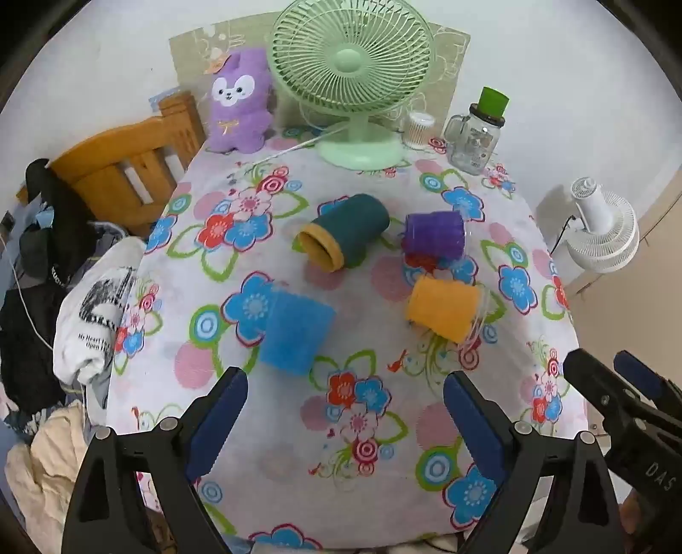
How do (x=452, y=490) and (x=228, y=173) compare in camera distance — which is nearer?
(x=452, y=490)

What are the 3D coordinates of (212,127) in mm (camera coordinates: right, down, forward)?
(-264, -340, 398)

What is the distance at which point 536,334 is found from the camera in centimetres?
30.9

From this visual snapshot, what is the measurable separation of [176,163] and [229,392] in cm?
71.6

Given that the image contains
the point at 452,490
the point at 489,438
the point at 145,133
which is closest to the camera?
the point at 489,438

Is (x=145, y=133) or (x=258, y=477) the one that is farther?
(x=145, y=133)

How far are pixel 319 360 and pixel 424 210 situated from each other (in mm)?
287

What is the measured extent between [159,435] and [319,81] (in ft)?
1.262

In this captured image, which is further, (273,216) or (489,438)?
(273,216)

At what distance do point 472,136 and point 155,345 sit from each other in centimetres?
62.4

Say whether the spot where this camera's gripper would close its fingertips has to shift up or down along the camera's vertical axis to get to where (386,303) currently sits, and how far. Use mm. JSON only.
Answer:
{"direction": "up", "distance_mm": 26}

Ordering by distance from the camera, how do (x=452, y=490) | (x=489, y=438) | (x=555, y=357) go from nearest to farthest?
(x=489, y=438)
(x=452, y=490)
(x=555, y=357)

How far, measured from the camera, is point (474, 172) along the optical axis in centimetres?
45.0

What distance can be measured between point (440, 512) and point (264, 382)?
10.10 inches

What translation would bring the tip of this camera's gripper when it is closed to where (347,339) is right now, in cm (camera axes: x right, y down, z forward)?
(0.5, 1.4, 16.8)

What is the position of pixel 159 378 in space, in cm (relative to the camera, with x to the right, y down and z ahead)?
(-23.1, 10.3, 25.9)

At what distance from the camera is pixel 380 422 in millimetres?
258

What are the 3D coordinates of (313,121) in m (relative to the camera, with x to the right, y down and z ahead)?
(-0.065, -0.388, 0.484)

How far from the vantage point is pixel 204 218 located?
37.1 cm

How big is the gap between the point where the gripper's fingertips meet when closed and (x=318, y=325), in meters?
0.119

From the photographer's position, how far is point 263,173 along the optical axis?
421mm

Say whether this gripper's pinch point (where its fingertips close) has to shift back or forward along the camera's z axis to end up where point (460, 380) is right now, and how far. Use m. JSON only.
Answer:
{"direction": "back", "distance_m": 0.027}

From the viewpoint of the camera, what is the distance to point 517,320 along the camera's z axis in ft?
1.041

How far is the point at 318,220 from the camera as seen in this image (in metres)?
0.304

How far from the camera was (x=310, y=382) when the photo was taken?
27.5 cm

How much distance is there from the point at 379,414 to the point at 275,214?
1.022 ft

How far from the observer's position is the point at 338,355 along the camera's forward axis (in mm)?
290
